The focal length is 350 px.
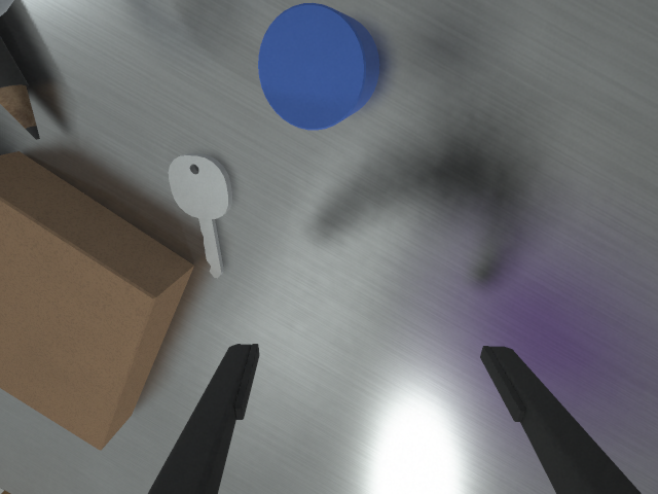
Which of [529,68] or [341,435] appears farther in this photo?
[341,435]

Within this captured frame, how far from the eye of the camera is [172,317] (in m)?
0.181

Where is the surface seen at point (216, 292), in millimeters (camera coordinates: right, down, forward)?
(-54, 22, 167)

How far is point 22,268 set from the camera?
15.3 cm

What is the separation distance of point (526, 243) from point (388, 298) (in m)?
0.054

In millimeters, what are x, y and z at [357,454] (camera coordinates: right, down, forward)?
(16, 115, 195)

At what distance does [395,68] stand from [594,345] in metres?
0.119

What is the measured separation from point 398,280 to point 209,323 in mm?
101

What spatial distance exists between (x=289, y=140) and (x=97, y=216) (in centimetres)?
9.6

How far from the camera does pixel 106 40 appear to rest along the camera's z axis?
12.4 centimetres

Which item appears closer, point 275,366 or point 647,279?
point 647,279

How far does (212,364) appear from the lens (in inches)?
7.60

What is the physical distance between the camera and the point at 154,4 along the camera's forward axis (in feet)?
0.374

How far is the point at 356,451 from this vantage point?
0.194 metres

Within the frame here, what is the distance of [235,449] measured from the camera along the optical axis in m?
0.227

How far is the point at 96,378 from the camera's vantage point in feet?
0.590

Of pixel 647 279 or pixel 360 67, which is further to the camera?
pixel 647 279

